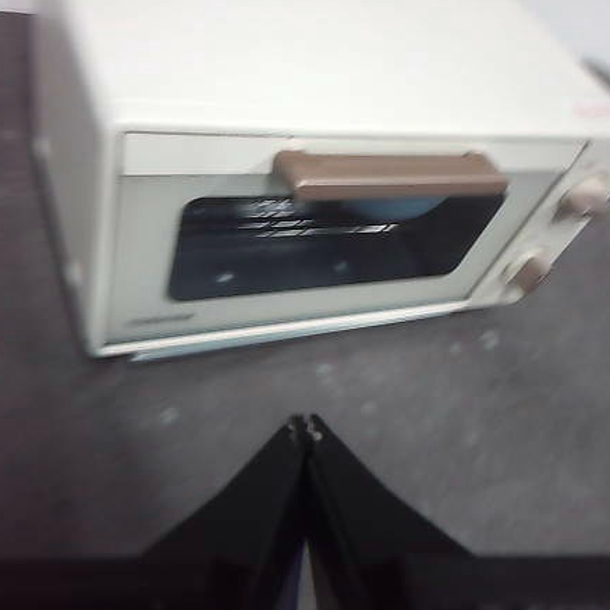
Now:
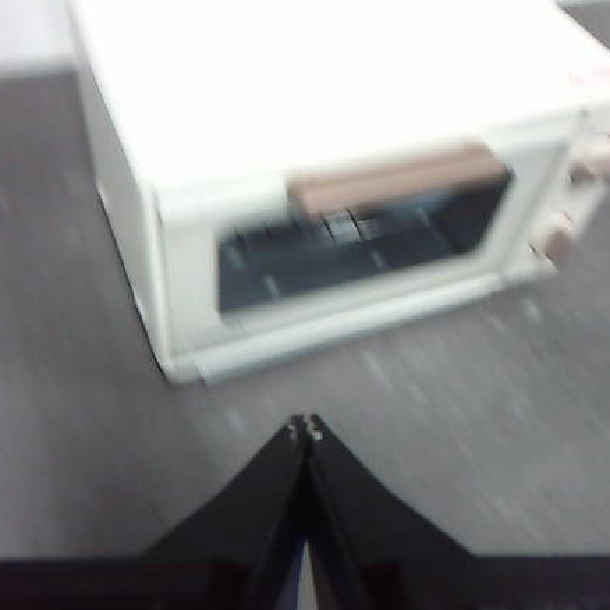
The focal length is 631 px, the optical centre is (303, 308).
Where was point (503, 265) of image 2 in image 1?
[472, 290]
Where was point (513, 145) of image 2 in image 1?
[513, 161]
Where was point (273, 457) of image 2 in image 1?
on the gripper
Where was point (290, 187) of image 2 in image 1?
[277, 154]
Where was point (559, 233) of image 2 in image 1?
[533, 266]
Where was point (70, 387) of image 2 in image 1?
out of view
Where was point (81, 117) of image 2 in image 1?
[28, 69]
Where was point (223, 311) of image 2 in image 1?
[173, 292]
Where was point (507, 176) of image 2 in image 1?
[501, 194]
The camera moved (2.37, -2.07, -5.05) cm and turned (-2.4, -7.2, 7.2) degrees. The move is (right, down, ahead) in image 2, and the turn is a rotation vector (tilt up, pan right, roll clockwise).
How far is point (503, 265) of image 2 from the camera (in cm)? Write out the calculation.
Same point in image 1: (472, 290)
Lens distortion: small
With the camera's turn undone = (472, 290) rotated by (2.4, 7.2, -7.2) degrees = (555, 235)
Parallax in x = 555 - 503 = 52 px
Pixels from centre = 555 - 303 = 252 px
Depth = (focal length * move right - pixels from centre * move ahead) / parallax = (631 * 2.37 - 252 * (-5.05)) / 52 = (1495.47 - (-1272.6)) / 52 = 2768.07 / 52 = 53.2 cm
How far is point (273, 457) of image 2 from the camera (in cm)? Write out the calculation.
Same point in image 1: it moves with the camera, so can't triangulate
Depth ≈ 10.8 cm
